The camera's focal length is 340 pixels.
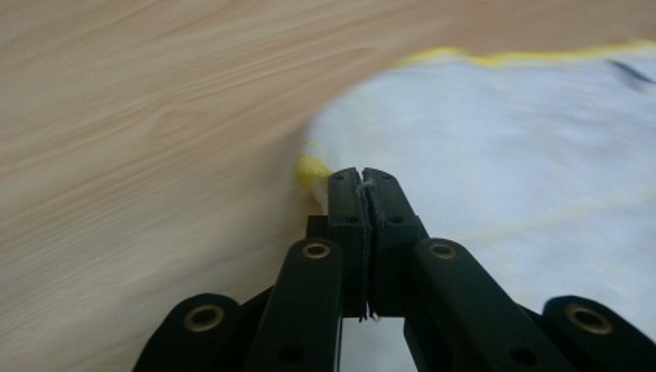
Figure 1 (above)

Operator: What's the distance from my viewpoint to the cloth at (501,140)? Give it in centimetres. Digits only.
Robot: 16.3
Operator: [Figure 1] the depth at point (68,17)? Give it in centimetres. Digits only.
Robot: 15.6
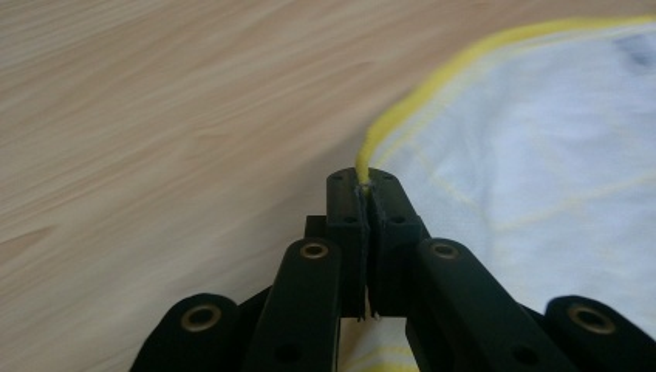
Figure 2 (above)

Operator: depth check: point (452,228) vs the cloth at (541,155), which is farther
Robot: cloth at (541,155)
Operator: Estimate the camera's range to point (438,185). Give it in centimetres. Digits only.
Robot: 15.7
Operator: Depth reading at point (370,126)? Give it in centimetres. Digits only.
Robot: 17.5
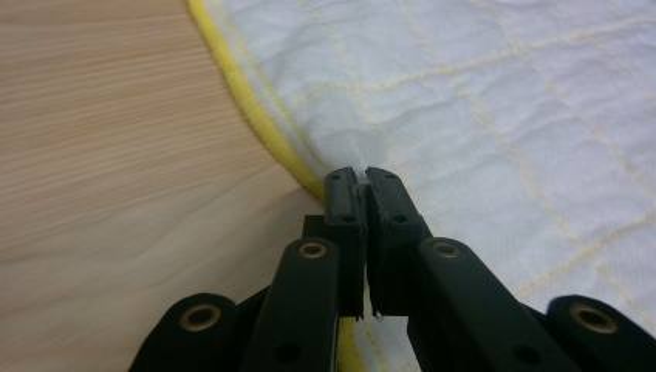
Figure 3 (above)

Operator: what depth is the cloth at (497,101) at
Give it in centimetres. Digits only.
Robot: 14.9
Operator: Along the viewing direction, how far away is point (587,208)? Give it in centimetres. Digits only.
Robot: 13.0
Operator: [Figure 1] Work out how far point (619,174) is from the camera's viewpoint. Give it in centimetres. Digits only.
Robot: 16.5
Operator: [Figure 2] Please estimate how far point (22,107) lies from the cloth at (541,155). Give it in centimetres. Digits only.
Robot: 27.0
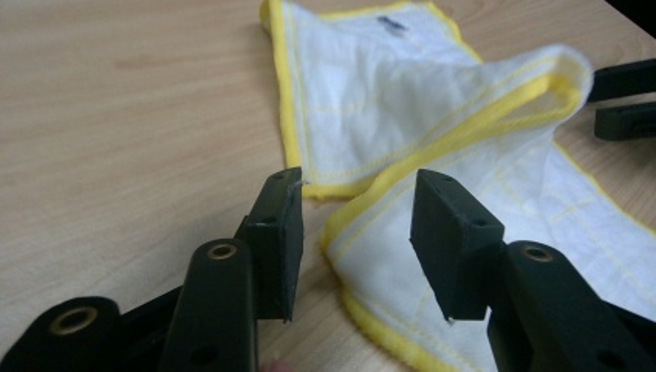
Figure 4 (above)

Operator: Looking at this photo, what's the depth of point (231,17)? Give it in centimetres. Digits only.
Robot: 20.0
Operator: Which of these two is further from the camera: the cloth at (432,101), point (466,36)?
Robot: point (466,36)
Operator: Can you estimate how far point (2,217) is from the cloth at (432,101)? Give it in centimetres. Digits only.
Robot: 17.1
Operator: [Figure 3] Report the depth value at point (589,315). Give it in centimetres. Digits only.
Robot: 5.7
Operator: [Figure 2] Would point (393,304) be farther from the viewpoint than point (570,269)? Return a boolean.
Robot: false
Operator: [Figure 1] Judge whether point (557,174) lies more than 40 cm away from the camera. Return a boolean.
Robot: false
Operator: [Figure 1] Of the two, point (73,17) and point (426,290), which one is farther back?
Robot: point (73,17)
